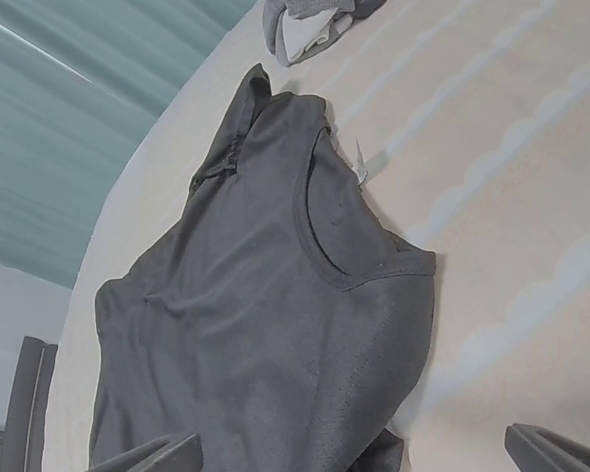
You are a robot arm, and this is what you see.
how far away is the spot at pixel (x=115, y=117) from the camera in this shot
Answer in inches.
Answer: 65.1 inches
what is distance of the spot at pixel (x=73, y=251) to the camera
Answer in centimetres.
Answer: 222.4 centimetres
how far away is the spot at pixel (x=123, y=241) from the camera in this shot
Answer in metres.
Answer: 0.753 metres
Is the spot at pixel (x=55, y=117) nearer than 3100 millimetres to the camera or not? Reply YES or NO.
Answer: YES
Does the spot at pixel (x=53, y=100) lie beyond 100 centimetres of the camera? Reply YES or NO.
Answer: YES
